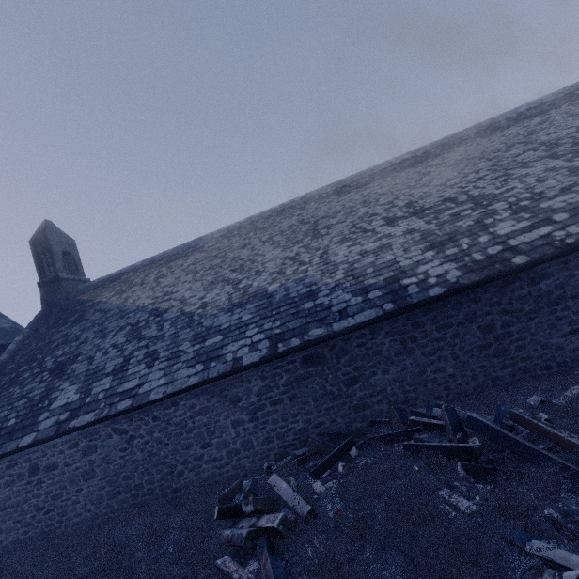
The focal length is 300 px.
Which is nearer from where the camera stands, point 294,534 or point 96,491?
point 294,534

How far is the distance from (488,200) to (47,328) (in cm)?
1777

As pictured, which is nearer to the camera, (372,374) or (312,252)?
(372,374)

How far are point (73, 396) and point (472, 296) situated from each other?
11460 mm

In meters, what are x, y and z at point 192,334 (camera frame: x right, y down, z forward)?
(-3.01, 1.38, 9.32)

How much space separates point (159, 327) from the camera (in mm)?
10230

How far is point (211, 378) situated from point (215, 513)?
290 centimetres

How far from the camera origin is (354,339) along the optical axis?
293 inches

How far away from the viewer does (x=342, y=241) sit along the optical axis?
10302 millimetres

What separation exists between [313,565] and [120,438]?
20.7 feet

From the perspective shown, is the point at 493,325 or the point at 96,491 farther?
the point at 96,491

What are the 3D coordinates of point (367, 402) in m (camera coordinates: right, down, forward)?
(1.92, 2.77, 7.29)

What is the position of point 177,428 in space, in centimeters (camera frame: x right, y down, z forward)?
(-295, 365, 788)

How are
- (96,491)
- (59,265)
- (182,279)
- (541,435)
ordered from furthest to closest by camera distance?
1. (59,265)
2. (182,279)
3. (96,491)
4. (541,435)

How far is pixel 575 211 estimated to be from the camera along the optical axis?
297 inches

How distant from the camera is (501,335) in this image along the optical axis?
23.0ft

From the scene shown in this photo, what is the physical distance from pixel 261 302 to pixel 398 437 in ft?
16.8

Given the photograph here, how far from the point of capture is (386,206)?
11.2m

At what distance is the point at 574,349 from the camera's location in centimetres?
678

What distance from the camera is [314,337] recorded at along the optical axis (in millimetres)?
7413

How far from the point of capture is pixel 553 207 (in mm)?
7943

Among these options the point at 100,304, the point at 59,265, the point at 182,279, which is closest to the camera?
the point at 182,279

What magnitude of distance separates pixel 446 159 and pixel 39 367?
17.9 meters
